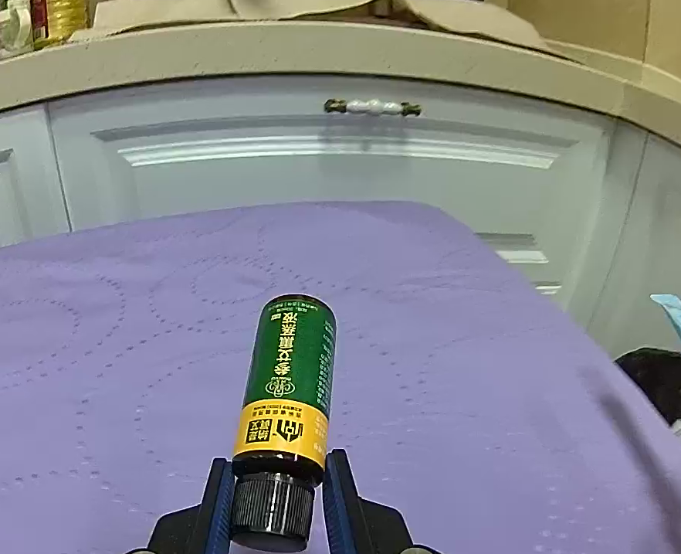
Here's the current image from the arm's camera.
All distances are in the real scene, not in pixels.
Measured point to point, the point at x=377, y=215 and the point at x=326, y=165 are 19.4 cm apart.
The distance separating the point at x=244, y=222 and the point at x=414, y=348 is roughly 20.5 cm.
The point at x=652, y=244 and the point at x=269, y=59 sit about 59.2 cm from each other.
In this image, the depth of the point at x=414, y=348 is roughly 26.5 cm.
From where the picture was taken, the point at x=377, y=215 is about 43.2 cm away.
The distance from the camera to the point at x=244, y=222 is 40.2 cm.
Checking the point at x=652, y=244 against the point at x=269, y=59, the farther from the camera turns out to be the point at x=652, y=244.
